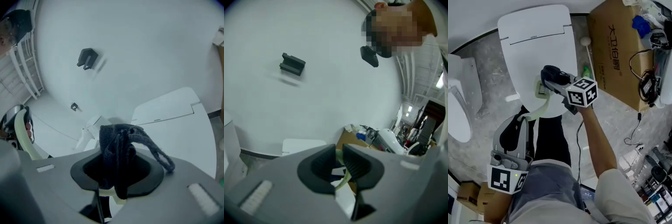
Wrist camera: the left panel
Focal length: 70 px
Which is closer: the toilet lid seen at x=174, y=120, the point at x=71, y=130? the toilet lid seen at x=174, y=120
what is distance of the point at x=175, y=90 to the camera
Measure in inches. about 13.5 inches
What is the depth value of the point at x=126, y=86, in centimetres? about 54.4 centimetres
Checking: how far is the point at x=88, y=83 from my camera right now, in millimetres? about 739 millimetres
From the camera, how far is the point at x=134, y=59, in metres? about 0.361 metres
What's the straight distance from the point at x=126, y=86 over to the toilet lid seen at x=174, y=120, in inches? about 17.6 inches
